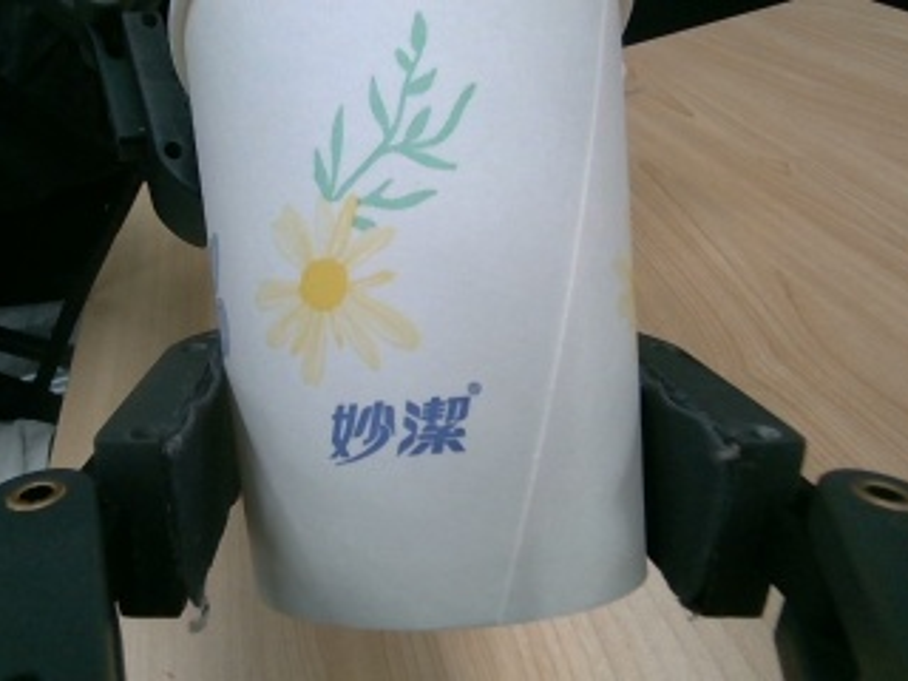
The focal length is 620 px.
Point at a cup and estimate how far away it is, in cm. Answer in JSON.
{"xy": [421, 310], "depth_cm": 6.7}
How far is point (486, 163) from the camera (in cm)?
6.5
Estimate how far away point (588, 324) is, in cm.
7.0
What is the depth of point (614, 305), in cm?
7.2
